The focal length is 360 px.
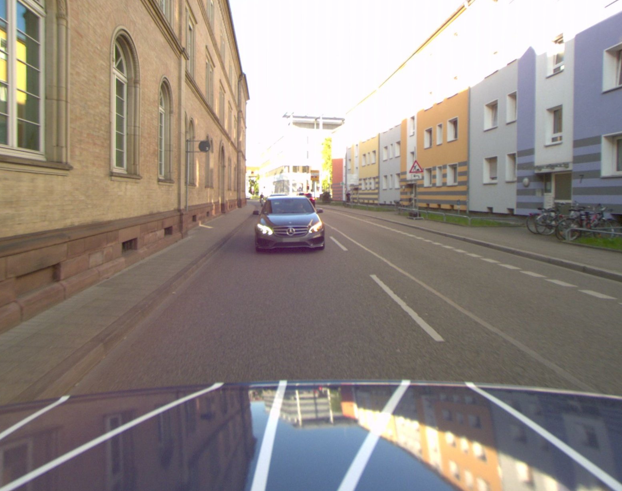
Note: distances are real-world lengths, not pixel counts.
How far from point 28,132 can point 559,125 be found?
17207 millimetres

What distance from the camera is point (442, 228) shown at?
53.5 feet

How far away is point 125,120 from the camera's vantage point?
7045 mm

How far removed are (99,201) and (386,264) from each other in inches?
232

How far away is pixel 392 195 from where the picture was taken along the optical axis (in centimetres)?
3333

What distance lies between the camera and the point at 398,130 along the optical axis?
3115cm

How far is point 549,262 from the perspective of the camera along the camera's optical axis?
29.6ft

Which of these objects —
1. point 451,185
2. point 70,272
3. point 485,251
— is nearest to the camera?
point 70,272

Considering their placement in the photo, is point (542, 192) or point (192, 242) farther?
point (542, 192)

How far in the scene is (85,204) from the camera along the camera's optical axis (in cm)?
534

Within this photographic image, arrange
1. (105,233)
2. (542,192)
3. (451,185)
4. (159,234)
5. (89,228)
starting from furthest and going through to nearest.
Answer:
(451,185) > (542,192) > (159,234) > (105,233) > (89,228)

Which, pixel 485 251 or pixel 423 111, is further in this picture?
pixel 423 111

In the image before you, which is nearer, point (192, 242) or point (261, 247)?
point (261, 247)

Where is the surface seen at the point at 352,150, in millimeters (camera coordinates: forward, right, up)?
(45493, 5137, 12222)

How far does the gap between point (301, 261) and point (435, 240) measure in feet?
20.1

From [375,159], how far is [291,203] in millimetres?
29451

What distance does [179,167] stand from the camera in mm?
10828

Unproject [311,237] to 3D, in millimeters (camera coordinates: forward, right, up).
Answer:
(9525, -36, 244)

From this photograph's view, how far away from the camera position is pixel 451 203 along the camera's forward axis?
23.0 m

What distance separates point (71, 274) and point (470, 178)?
20.3m

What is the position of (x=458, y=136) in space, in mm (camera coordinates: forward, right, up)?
(21580, 8629, 6522)

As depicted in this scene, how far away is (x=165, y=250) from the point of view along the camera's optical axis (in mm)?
9256

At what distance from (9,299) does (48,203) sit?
124 cm
